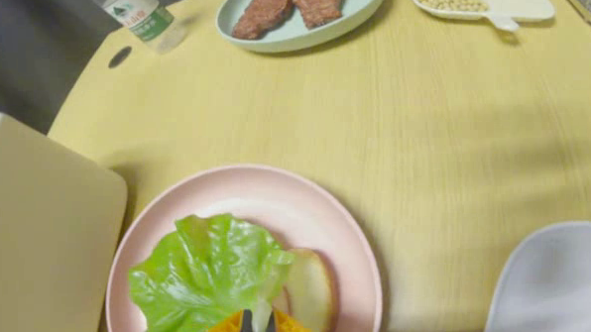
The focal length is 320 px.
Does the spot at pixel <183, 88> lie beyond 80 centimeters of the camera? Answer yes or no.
No
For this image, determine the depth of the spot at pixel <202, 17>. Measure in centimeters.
Roughly 45.7 centimeters
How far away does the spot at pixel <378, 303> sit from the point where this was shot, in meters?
Roughly 0.153 meters
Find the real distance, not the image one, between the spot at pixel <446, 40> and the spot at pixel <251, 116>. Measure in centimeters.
Roughly 20.5 centimeters
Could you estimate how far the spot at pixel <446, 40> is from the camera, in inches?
Roughly 10.3 inches
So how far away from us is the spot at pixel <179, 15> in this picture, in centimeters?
Roughly 50.4 centimeters
